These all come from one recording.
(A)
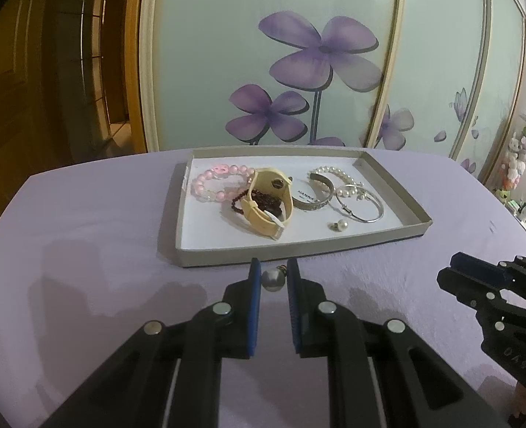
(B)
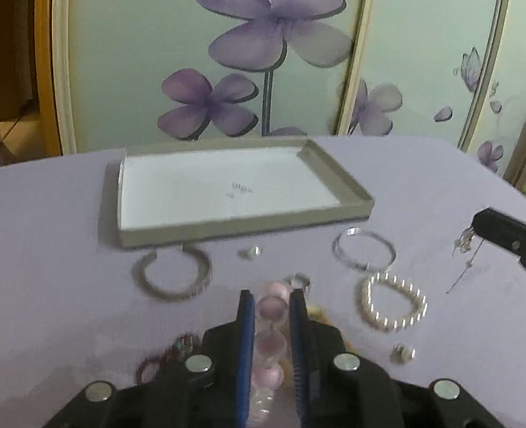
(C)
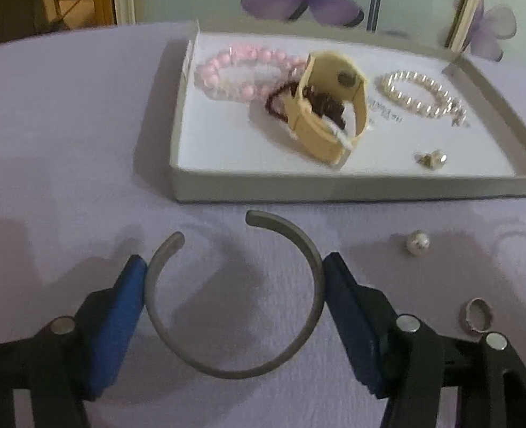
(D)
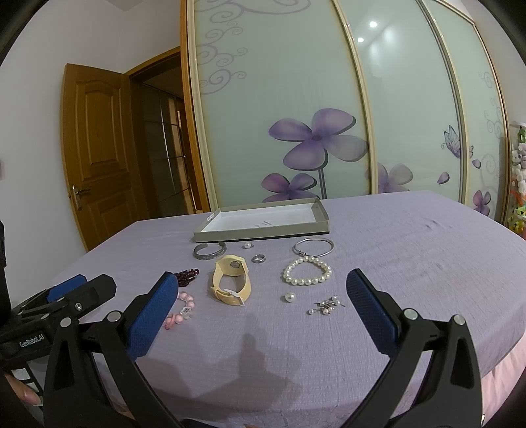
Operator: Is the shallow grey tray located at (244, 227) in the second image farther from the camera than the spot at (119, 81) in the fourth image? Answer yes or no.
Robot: No
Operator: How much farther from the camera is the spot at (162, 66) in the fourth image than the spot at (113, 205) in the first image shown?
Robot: 118.4cm
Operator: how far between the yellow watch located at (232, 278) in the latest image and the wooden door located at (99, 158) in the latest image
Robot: ~157.7cm
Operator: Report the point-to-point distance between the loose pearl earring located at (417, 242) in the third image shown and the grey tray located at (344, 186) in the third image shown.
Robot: ~5.1cm
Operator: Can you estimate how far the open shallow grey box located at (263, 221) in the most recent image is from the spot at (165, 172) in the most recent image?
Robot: ~225.6cm
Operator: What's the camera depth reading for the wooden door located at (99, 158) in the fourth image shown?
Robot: ~114.8cm
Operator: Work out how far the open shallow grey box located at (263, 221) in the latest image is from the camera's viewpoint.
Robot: ~51.8cm
